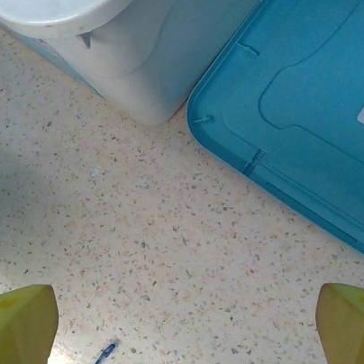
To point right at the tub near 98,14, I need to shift 1.2 inches to the left and 2.6 inches up.
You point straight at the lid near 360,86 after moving 5.3 inches to the right and 0.5 inches up.
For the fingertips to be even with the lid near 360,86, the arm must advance 7.9 inches.
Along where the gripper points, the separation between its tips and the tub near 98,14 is 2.6 inches.
